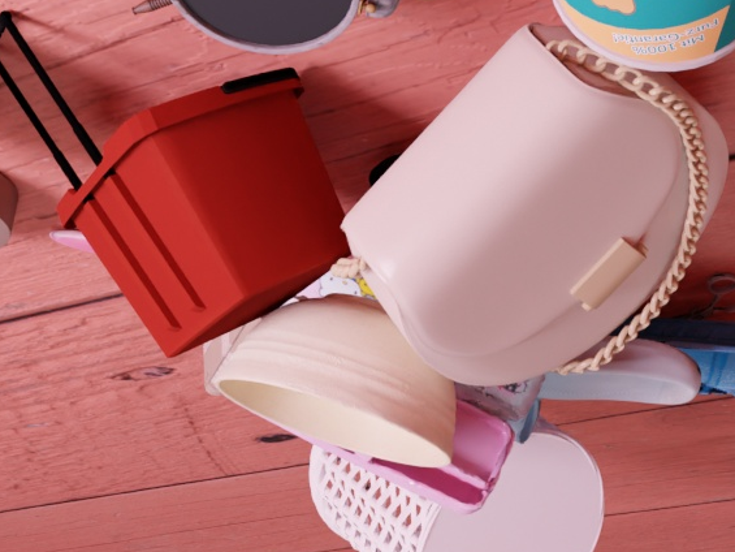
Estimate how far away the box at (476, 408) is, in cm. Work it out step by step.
Opposite edges: (289, 302), (529, 436)
Actual size: about 18.8 cm
Size in pixels = sqrt((529 - 289)^2 + (436 - 302)^2) = 275 px
Focal length: about 1190 px
Depth = focal length * actual size / size in pixels = 1190 * 18.8 / 275 = 81.4 cm
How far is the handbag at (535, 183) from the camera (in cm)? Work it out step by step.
Opposite edges: (675, 82), (419, 356)
Actual size: about 21.5 cm
Size in pixels = sqrt((675 - 419)^2 + (356 - 82)^2) = 375 px
Depth = focal length * actual size / size in pixels = 1190 * 21.5 / 375 = 68.2 cm
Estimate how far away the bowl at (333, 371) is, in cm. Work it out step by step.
Opposite edges: (220, 361), (454, 427)
Actual size: about 15.1 cm
Size in pixels = sqrt((454 - 220)^2 + (427 - 361)^2) = 243 px
Depth = focal length * actual size / size in pixels = 1190 * 15.1 / 243 = 73.9 cm
